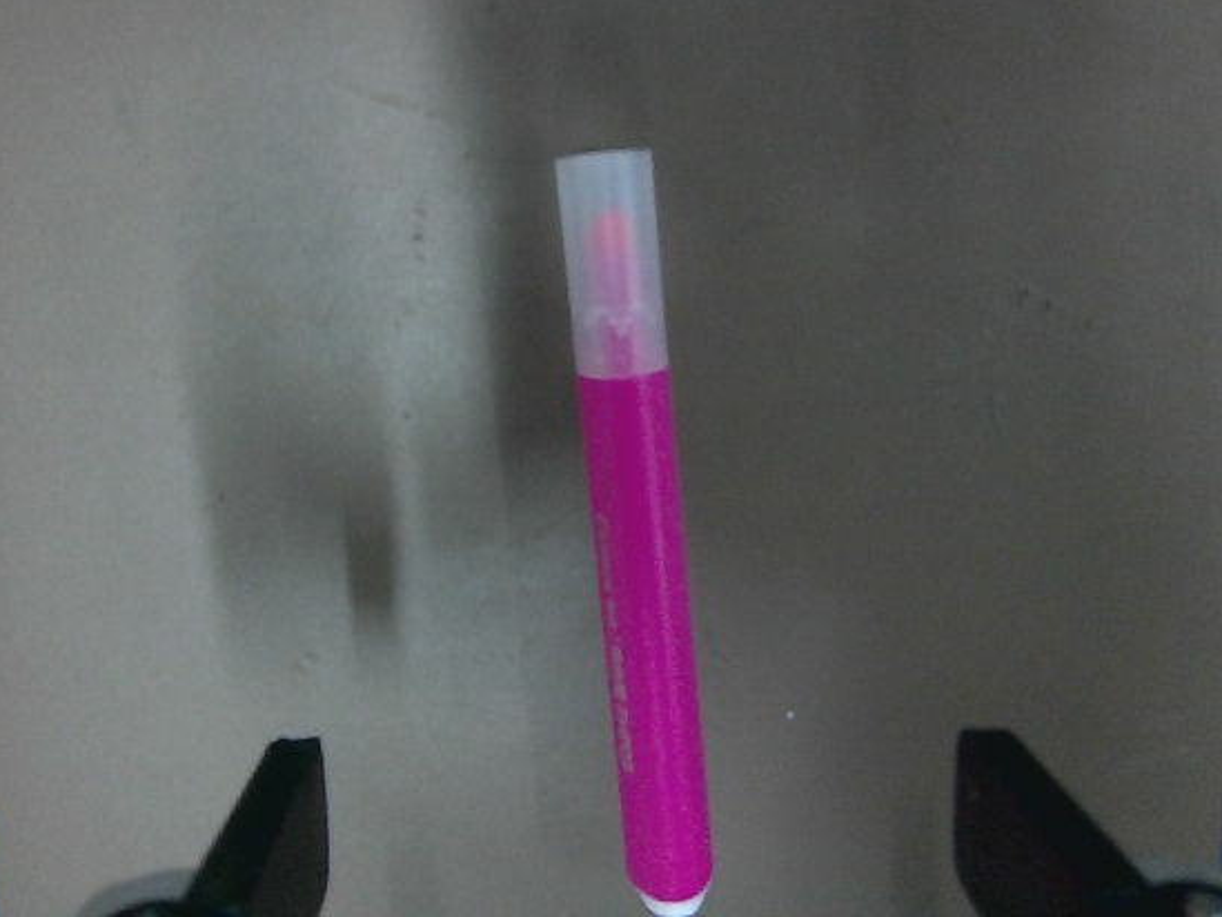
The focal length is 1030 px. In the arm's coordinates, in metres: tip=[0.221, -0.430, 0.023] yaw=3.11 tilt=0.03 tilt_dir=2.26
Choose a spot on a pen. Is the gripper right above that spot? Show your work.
Pen: at (604, 188)
Where the gripper would land: (625, 715)
Error right in the image ≈ -0.003 m
Error up in the image ≈ 0.087 m
Image right, in the arm's axes = (cos(yaw), sin(yaw)) = (cos(3.11), sin(3.11)) = (-1.000, 0.032)
Image up, in the arm's axes = (-sin(yaw), cos(yaw)) = (-0.032, -1.000)
Move = error right × image right + error up × image up = -0.003 × (-1.000, 0.032) + 0.087 × (-0.032, -1.000) = (0.000, -0.087) m
New position = tip + move = (0.221, -0.430) + (0.000, -0.087) = (0.221, -0.517) m
Distance to move = √(0.000² + (-0.087)²) = 0.087 m
Lined up (within 0.02 m)? 0.087 ≥ 0.02, so no
